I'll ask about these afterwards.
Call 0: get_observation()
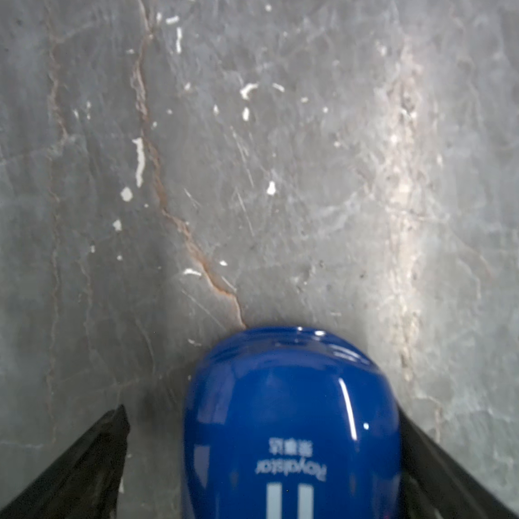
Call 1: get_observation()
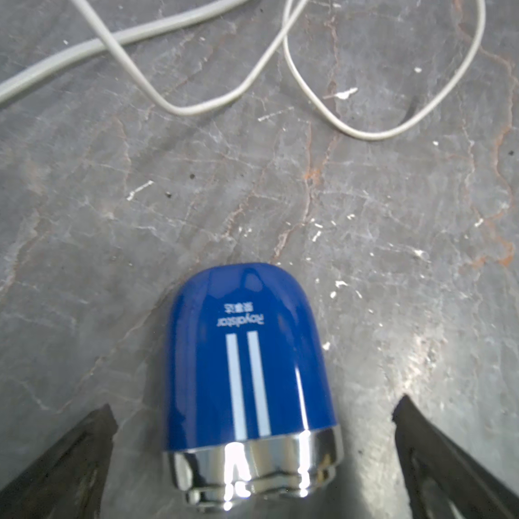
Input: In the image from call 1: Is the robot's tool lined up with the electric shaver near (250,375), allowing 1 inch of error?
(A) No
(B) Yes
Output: B
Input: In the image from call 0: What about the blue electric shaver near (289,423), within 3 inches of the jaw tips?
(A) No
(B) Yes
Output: B
